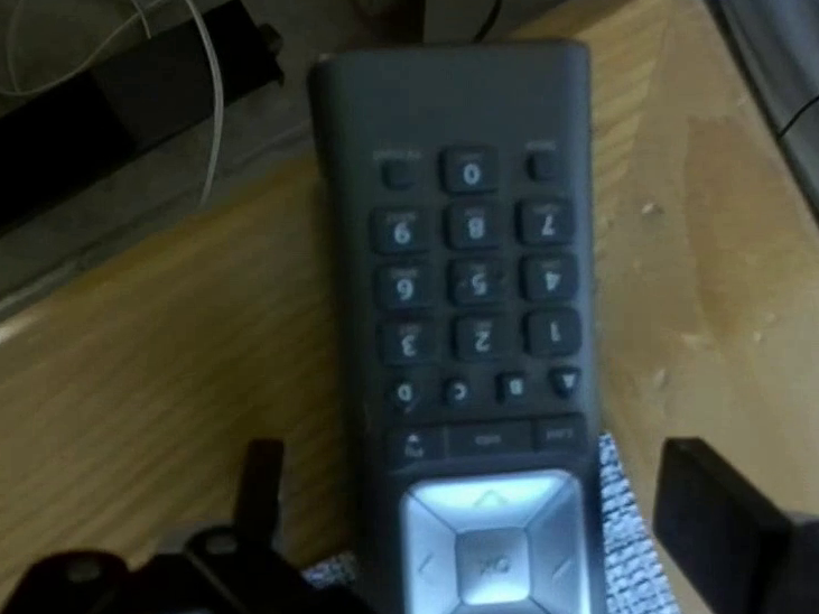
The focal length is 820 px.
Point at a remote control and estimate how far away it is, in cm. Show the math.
Location: (450, 123)
Edge pixels: (344, 359), (594, 350)
Size in the image = sqrt((594 - 344)**2 + (359 - 350)**2) = 250 px
Actual size ~ 4.5 cm
Distance from the camera = focal length * actual size / size in the image = 820 * 4.5 / 250 = 14.8 cm
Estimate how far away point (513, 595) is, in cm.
14.9
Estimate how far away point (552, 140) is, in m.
0.149
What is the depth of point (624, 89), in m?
0.176
